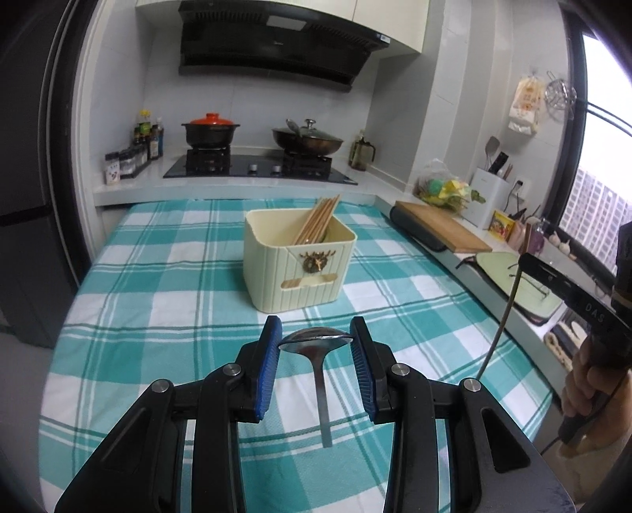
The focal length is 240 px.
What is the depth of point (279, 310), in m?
0.38
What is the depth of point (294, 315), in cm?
38.4
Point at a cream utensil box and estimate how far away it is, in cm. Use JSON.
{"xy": [286, 276], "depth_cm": 34.4}
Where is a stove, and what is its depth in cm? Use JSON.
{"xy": [198, 163], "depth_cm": 80.6}
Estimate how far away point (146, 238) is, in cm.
47.4
